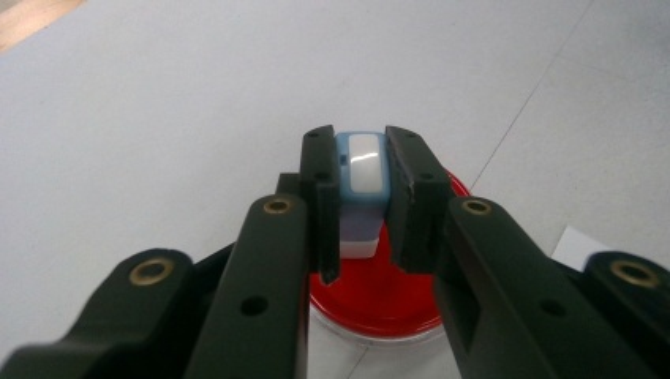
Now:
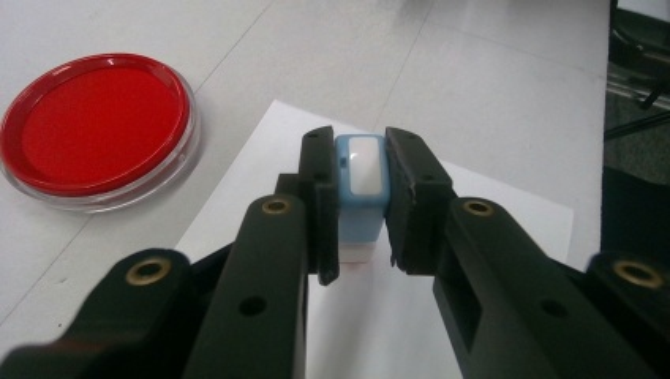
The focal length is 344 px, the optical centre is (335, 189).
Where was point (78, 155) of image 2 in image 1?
[365, 276]
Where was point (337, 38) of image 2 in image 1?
[635, 142]
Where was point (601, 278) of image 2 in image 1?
on the gripper
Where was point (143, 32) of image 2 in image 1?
[396, 108]
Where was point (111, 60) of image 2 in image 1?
hidden
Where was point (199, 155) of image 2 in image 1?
hidden
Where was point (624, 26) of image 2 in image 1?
out of view
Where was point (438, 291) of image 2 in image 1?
on the gripper
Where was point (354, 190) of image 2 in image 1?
moved
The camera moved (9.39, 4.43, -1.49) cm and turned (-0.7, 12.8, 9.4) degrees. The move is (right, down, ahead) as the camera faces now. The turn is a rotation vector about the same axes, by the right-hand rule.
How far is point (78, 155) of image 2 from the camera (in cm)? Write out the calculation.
Same point in image 1: (365, 276)
Lens distortion: small
With the camera's turn undone = (365, 276) rotated by (0.7, -12.8, -9.4) degrees = (302, 272)
Shift in x = 302 - 78 = 224 px
Pixels from centre = 302 - 335 = -33 px
Depth = (focal length * move right - pixels from centre * move ahead) / shift = (344 * 9.39 - (-33) * (-1.49)) / 224 = (3230.16 - 49.17) / 224 = 3180.99 / 224 = 14.2 cm
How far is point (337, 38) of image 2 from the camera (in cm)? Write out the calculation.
Same point in image 1: (635, 142)
Lens distortion: small
With the camera's turn undone = (635, 142) rotated by (0.7, -12.8, -9.4) degrees = (511, 109)
Shift in x = 511 - 337 = 174 px
Pixels from centre = 511 - 335 = 176 px
Depth = (focal length * move right - pixels from centre * move ahead) / shift = (344 * 9.39 - 176 * (-1.49)) / 174 = (3230.16 - (-262.24)) / 174 = 3492.4 / 174 = 20.1 cm
